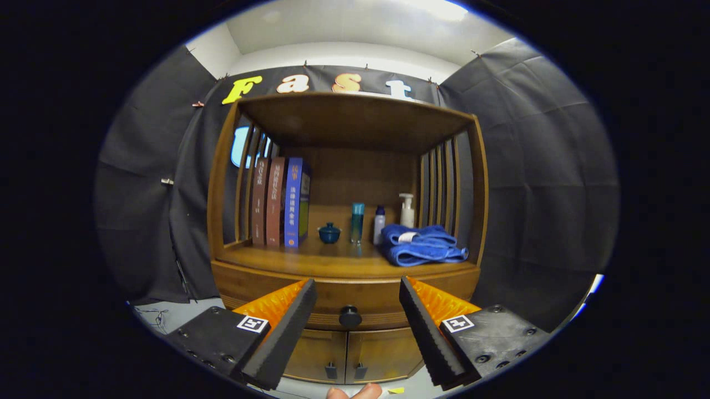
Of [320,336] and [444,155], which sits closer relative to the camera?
[320,336]

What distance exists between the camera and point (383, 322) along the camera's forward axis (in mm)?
289

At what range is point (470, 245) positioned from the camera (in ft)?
1.12

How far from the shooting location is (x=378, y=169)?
64.5cm

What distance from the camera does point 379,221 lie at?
0.54m

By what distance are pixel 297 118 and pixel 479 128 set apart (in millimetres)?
433

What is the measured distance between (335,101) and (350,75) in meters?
1.10

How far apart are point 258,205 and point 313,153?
1.009 ft

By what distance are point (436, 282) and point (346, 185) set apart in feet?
1.52

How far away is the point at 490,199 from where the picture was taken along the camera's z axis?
0.76 metres

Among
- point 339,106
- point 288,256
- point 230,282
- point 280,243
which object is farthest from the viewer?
point 280,243

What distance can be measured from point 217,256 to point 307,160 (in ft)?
1.54

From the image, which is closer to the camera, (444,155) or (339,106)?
(339,106)

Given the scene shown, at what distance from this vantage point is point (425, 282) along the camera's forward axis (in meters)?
0.29

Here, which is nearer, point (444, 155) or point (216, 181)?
point (216, 181)

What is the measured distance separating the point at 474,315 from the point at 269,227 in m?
0.48

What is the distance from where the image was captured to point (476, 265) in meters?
0.31

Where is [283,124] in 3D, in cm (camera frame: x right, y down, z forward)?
(-20.2, -24.9, 40.5)

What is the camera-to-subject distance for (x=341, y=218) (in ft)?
2.06

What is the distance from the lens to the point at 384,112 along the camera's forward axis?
0.34 meters

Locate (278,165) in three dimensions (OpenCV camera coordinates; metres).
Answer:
(-0.215, -0.127, 0.439)

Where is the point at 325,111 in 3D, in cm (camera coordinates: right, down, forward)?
(-7.4, -24.2, 34.6)

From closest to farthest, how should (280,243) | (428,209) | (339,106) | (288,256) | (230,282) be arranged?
(230,282)
(339,106)
(288,256)
(280,243)
(428,209)
